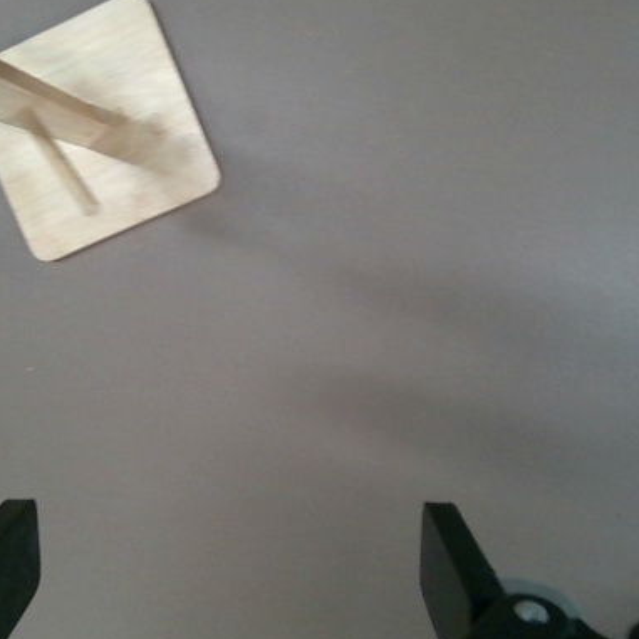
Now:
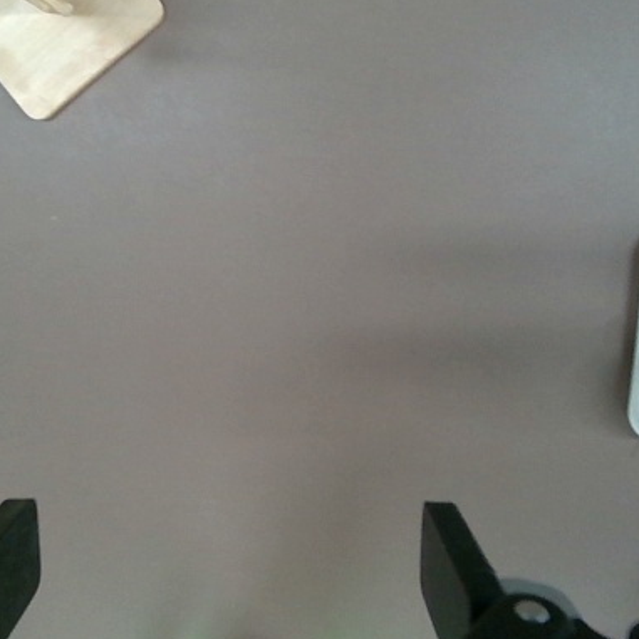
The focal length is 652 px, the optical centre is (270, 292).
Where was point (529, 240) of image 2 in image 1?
[570, 546]
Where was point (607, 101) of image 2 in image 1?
out of view
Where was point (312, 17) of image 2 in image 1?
[387, 233]
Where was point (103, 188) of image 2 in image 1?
[97, 354]
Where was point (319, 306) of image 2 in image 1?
[308, 552]
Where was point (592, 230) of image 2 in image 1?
out of view
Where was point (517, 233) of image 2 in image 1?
[559, 535]
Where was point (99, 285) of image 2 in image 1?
[63, 460]
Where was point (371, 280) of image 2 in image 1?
[376, 541]
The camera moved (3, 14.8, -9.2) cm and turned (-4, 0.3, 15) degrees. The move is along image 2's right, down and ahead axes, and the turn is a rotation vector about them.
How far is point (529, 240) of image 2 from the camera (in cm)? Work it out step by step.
In image 1: (570, 546)
Lens distortion: small
Without the rotation = (570, 546) rotated by (4, -0.3, -15) degrees = (608, 412)
Parallax in y = 412 - 240 = 172 px
Pixels from centre = 412 - 292 = 120 px
Depth = (focal length × move down - pixels from centre × move ahead) / parallax = (652 × 14.8 - 120 × (-9.2)) / 172 = (9649.6 - (-1104)) / 172 = 10753.6 / 172 = 62.5 cm
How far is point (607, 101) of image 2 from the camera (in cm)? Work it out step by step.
In image 1: out of view, so can't triangulate
Depth ≈ 59.4 cm
